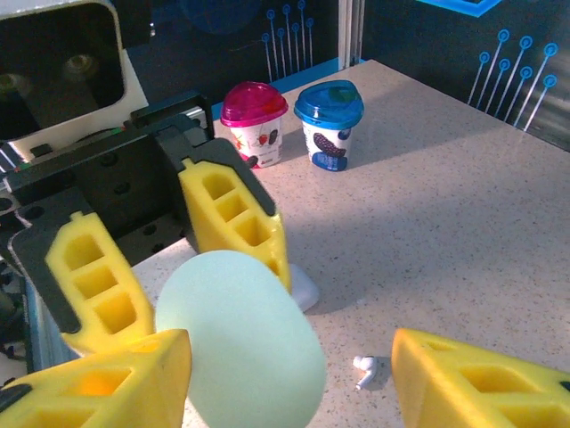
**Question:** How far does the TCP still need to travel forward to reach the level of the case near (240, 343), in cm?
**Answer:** 0.6 cm

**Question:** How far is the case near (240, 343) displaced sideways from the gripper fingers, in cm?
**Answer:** left: 1.4 cm

